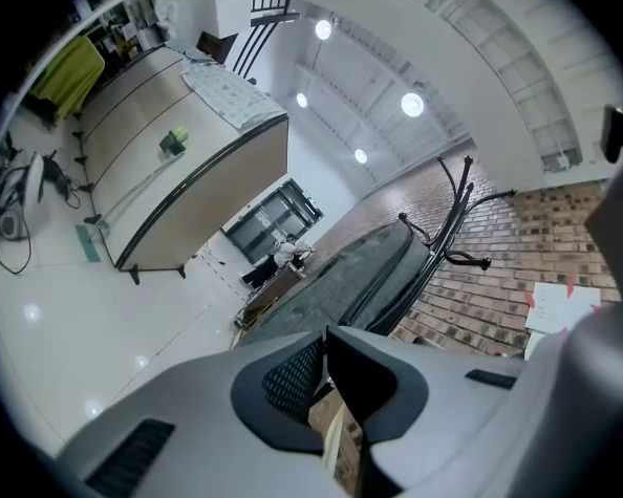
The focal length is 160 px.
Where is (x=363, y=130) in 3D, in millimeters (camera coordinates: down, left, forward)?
(-3717, -1561, 4115)

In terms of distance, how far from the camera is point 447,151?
251.4cm

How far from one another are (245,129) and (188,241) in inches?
46.41

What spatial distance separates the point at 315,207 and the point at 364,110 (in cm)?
338.6

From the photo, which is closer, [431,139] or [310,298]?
[310,298]

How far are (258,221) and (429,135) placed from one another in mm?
5466

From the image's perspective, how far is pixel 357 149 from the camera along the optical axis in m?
4.822

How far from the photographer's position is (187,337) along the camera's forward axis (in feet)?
3.510

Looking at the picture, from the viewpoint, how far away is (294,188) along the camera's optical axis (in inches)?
203.77

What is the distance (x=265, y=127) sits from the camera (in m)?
1.007

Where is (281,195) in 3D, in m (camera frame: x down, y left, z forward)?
(-1.796, 1.012, 5.150)

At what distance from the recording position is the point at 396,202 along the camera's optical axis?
2.455 meters

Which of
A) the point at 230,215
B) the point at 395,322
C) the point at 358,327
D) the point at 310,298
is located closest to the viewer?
the point at 358,327

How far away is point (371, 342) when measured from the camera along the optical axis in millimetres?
77

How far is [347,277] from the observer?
196 millimetres

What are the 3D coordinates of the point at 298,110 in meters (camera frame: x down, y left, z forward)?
(-5.157, 0.561, 4.817)

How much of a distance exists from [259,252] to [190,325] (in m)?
4.007

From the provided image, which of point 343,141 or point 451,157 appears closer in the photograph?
point 451,157

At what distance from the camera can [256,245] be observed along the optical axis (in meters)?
5.102

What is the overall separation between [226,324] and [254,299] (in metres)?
0.470

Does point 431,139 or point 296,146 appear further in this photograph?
point 296,146

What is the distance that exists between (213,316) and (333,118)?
6249 mm

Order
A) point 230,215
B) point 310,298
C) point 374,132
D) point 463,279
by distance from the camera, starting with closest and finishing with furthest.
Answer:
point 310,298 → point 463,279 → point 230,215 → point 374,132
